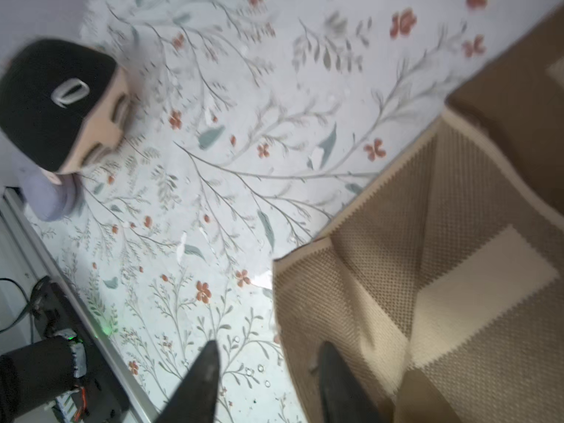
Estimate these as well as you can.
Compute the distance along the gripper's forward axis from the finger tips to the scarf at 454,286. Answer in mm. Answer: About 50 mm.
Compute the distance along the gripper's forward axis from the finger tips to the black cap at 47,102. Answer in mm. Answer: About 164 mm.
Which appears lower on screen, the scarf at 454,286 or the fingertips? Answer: The fingertips.
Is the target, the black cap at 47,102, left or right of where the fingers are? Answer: Left.
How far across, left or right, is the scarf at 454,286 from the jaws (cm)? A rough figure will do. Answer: Right: 11 cm.
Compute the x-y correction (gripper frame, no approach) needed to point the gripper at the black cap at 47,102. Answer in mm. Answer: Left: 191 mm / up: 74 mm.
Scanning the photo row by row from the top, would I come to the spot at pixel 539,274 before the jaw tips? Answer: Yes.
